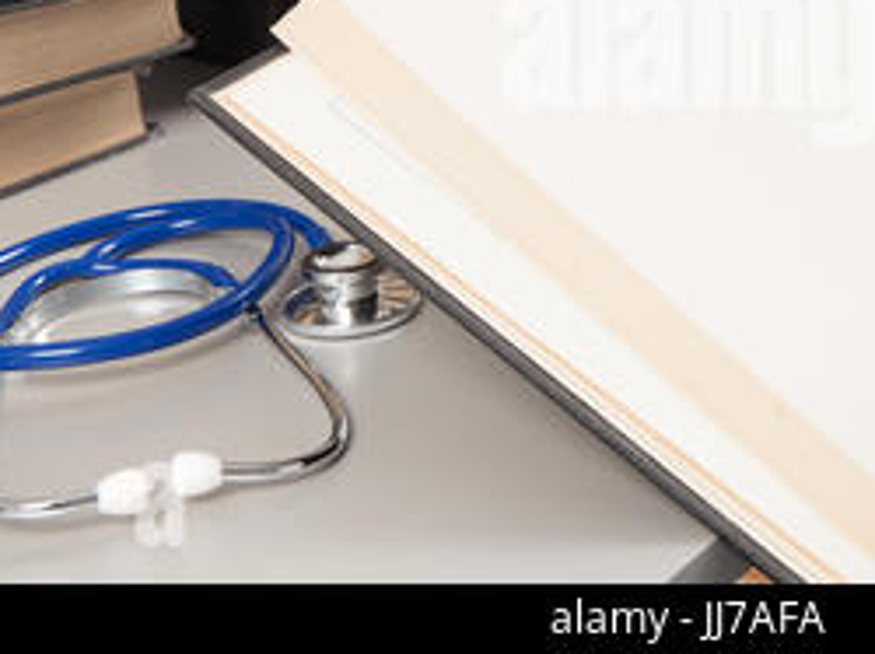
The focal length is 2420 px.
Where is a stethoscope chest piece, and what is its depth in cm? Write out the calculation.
Location: (348, 295)
Endpoints: (285, 299), (418, 292)
Apparent size = sqrt((418 - 285)^2 + (299 - 292)^2) = 133 px
Real size ≈ 4.7 cm
Depth = focal length * real size / apparent size = 2420 * 4.7 / 133 = 85.5 cm
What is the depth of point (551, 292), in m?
0.749
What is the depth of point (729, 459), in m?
0.722
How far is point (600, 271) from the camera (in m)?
0.739
